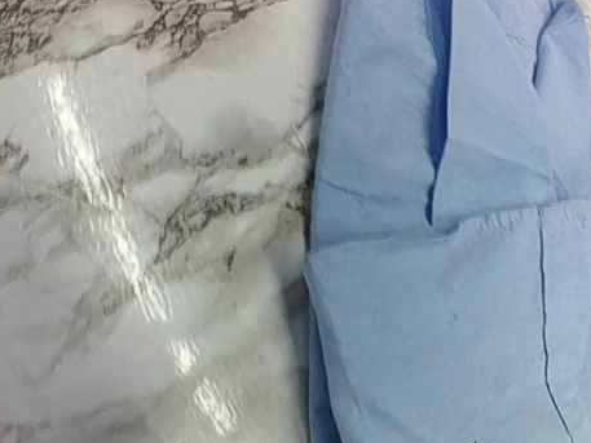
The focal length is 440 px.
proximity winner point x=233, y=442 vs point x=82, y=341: point x=82, y=341
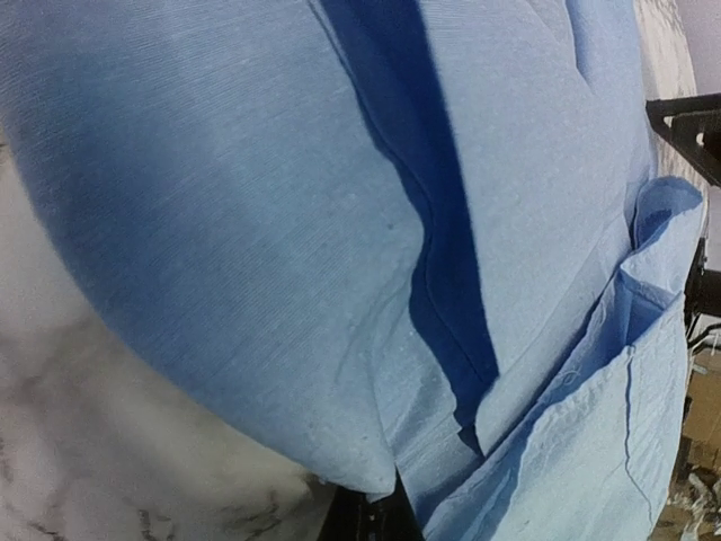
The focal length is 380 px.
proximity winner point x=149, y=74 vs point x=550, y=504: point x=149, y=74
